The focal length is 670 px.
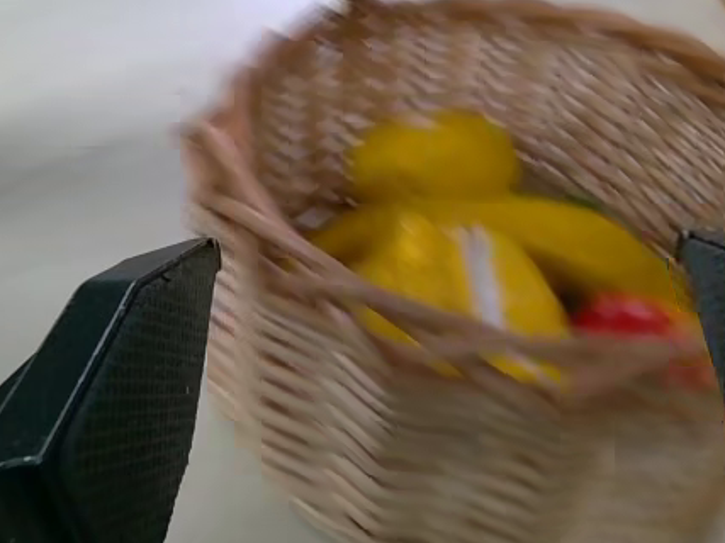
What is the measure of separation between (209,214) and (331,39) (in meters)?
0.114

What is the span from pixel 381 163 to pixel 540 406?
5.91 inches

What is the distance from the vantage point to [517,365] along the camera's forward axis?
133 millimetres

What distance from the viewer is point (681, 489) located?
0.158m

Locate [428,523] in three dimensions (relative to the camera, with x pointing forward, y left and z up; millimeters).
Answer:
(173, -17, -64)

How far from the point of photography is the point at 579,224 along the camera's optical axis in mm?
240

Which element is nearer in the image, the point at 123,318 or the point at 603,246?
the point at 123,318

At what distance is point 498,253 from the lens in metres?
0.222

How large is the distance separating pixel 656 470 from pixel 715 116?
0.144 metres

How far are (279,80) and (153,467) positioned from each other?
0.178 metres

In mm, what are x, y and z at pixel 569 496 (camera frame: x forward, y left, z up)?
(156, -48, -52)

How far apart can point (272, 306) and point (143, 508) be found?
8.6 cm

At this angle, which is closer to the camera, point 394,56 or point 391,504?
point 391,504

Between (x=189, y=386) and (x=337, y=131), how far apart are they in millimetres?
191

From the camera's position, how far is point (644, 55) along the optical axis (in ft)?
0.814

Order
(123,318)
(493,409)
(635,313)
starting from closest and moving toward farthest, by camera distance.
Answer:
(123,318)
(493,409)
(635,313)

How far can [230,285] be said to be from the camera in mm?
167

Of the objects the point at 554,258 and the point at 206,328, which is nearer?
the point at 206,328

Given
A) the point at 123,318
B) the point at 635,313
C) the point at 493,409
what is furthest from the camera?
the point at 635,313

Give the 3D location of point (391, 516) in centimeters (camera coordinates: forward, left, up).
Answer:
(17.7, -0.8, -6.3)

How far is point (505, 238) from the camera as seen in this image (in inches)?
9.07

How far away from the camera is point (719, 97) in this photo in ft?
0.753

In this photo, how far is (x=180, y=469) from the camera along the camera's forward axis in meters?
0.085
